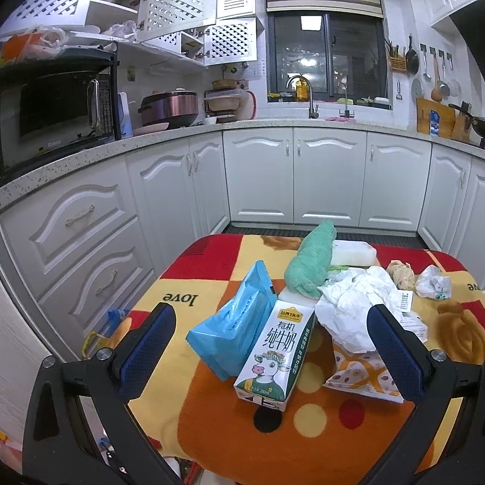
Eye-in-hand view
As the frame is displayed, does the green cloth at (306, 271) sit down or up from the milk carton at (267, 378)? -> up
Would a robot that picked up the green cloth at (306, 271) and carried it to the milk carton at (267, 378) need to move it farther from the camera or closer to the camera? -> closer
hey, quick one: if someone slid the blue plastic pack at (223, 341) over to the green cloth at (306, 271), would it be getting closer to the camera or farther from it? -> farther
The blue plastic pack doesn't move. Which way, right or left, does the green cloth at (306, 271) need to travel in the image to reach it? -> left
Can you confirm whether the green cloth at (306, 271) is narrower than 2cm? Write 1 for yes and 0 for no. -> 0
